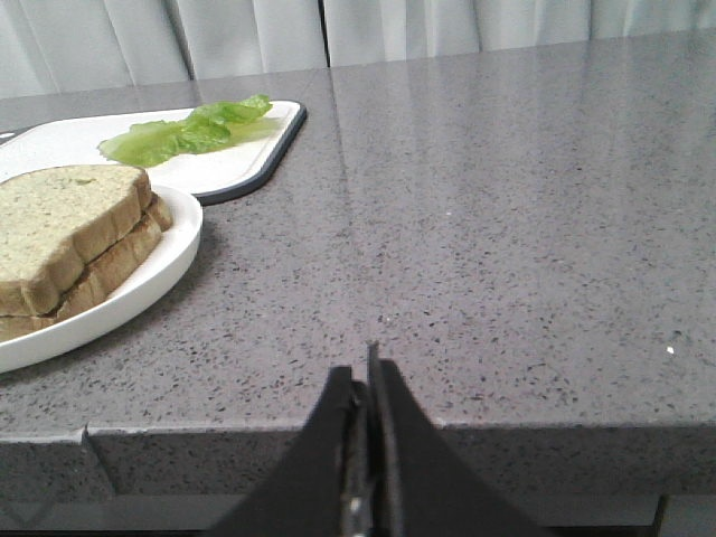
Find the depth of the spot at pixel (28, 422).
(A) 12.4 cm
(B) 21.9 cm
(B) 21.9 cm
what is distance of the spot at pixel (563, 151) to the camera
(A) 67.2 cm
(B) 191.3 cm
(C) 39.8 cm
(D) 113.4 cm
(C) 39.8 cm
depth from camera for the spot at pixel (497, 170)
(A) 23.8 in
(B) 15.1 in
(B) 15.1 in
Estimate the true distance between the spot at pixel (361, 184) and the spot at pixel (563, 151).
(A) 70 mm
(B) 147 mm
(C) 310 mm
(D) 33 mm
(B) 147 mm
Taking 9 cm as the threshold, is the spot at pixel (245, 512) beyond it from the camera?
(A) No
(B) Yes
(A) No
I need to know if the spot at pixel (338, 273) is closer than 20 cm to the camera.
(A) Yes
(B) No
(B) No
